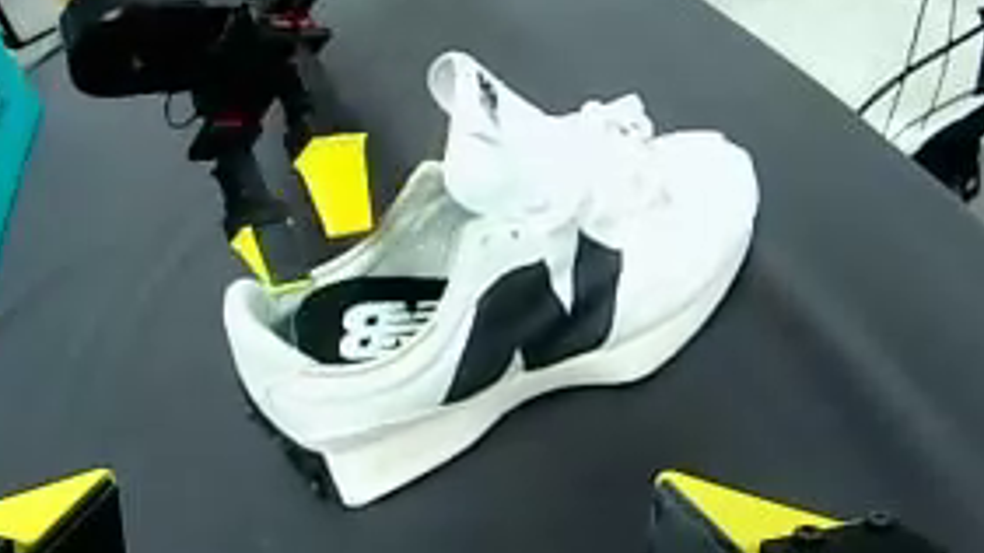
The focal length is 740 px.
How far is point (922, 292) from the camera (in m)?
0.326
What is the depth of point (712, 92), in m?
0.502
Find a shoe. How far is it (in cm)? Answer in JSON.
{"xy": [555, 257], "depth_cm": 33.0}
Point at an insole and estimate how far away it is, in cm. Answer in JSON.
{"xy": [362, 320], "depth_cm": 34.5}
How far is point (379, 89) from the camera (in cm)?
63.3
